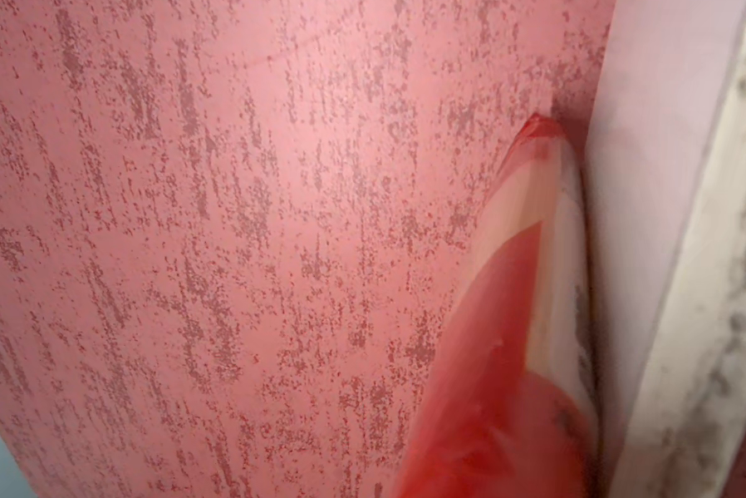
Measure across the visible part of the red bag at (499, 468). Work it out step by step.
Physical span: about 2.7 cm
Edge pixels: (405, 452), (588, 483)
Span in pixels = sqrt((588 - 405)^2 + (483 - 452)^2) = 186 px
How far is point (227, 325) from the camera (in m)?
0.470
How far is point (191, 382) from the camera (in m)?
0.521
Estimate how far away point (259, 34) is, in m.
0.335
